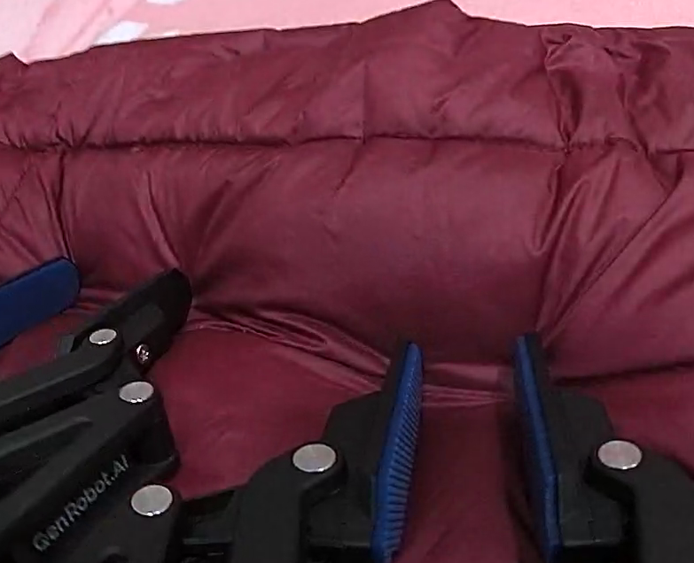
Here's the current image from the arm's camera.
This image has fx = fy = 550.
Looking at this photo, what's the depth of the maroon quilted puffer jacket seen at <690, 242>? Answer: I'd estimate 105 mm.
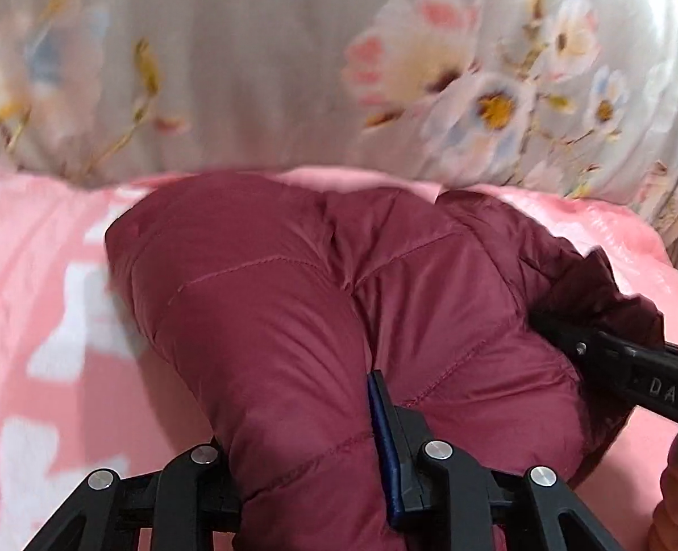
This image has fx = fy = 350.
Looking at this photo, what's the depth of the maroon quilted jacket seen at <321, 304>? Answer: I'd estimate 131 mm.
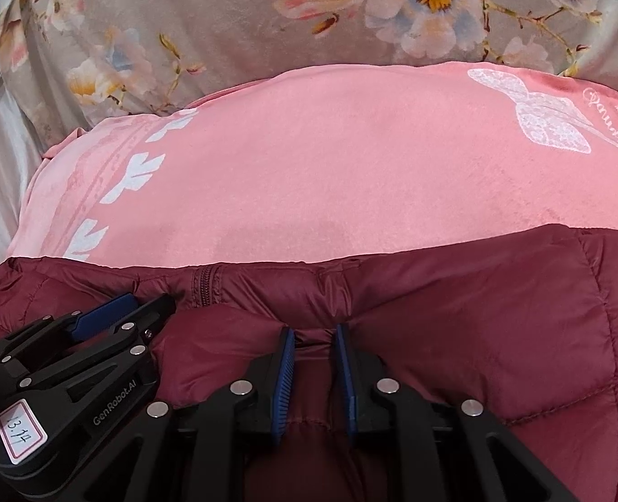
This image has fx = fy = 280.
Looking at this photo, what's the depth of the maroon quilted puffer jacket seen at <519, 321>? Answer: I'd estimate 91 mm.
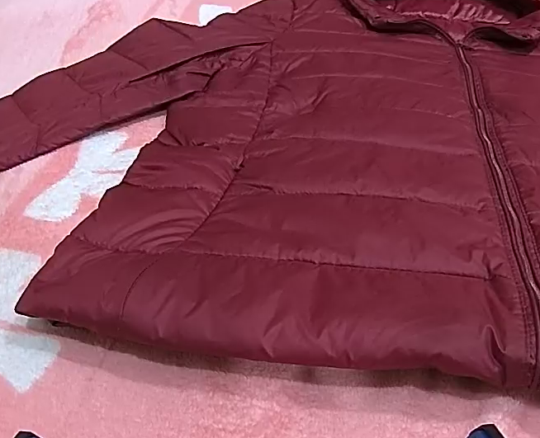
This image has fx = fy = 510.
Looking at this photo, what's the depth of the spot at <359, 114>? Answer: I'd estimate 396 mm.
